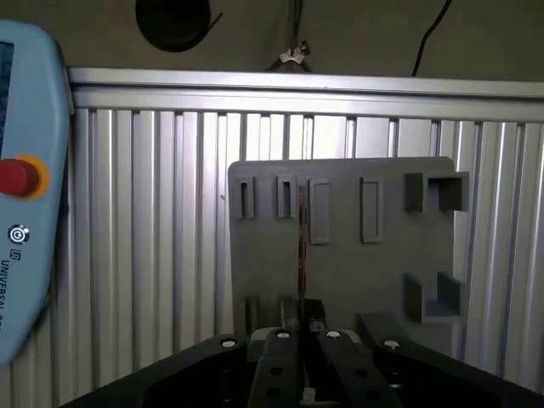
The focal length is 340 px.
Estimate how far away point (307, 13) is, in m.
1.067
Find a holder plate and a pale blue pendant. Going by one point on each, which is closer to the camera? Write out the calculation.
Holder plate: pixel (357, 264), depth ≈ 31.1 cm
Pale blue pendant: pixel (25, 213), depth ≈ 27.9 cm
Depths: 27.9 < 31.1
Closer: pale blue pendant
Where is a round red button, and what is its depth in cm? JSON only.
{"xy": [17, 178], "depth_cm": 26.0}
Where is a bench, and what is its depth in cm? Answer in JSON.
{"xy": [154, 213], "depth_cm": 31.4}
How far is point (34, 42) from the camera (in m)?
0.268
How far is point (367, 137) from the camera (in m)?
0.309
